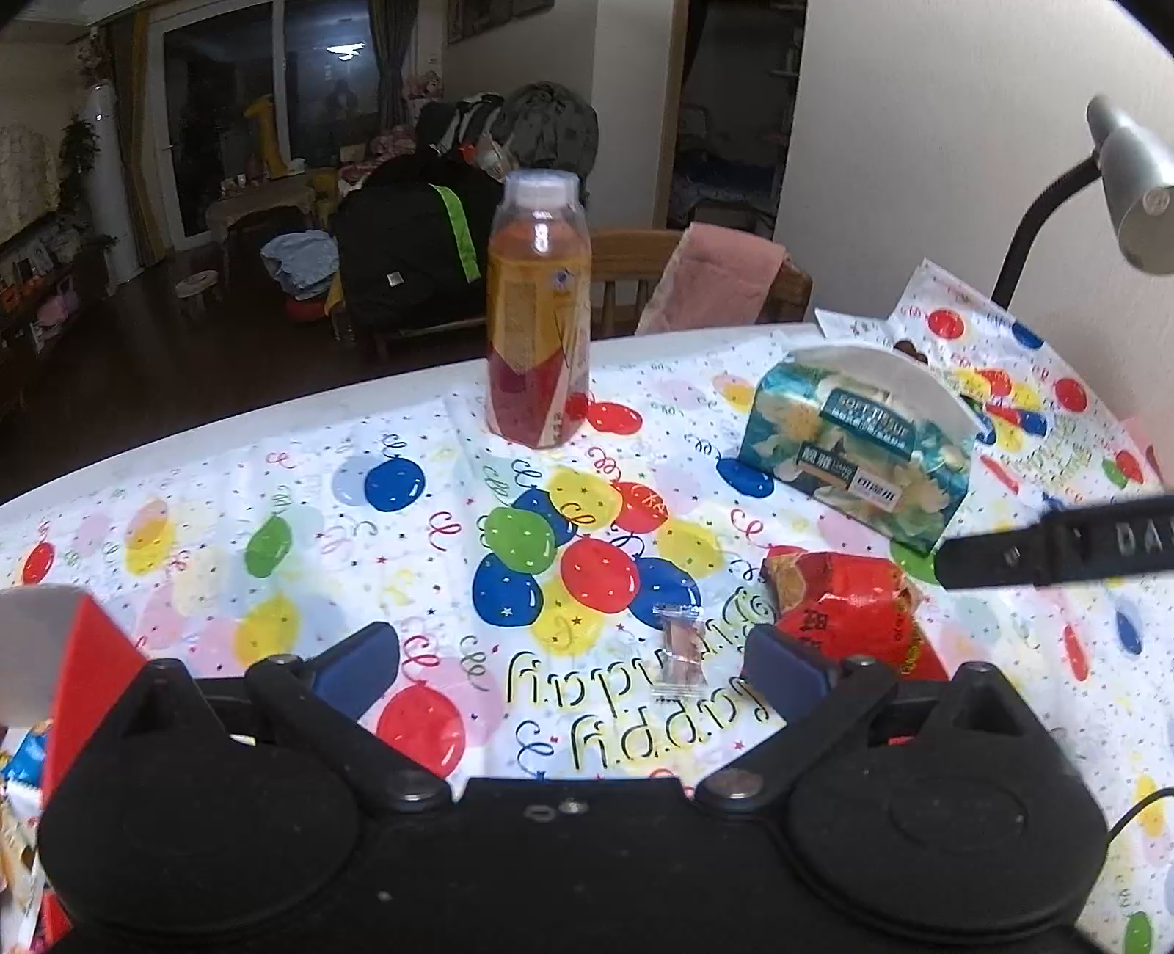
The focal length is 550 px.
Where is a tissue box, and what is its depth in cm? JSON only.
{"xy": [855, 448], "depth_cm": 31.4}
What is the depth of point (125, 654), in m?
0.160
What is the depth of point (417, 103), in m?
3.346
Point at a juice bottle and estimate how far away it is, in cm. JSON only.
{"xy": [540, 309], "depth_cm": 31.5}
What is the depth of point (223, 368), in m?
1.863
